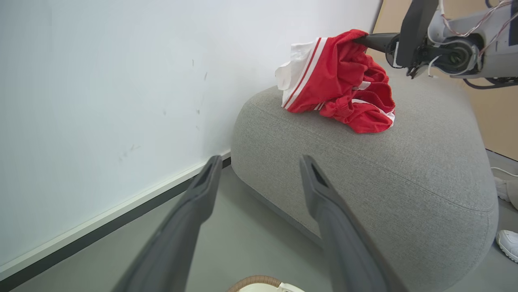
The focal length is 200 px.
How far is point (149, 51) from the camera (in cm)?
38.3
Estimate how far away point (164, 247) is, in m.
0.06
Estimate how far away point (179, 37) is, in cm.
41.5
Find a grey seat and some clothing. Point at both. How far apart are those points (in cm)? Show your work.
Grey seat: at (409, 173), depth ≈ 31.7 cm
Clothing: at (332, 78), depth ≈ 33.5 cm
Gap across the image ≈ 20.5 cm
Depth gap = 33.5 - 31.7 = 1.8 cm
Distance = sqrt(gap across the image^2 + depth gap^2) = sqrt(20.5^2 + 1.8^2) = 20.6 cm
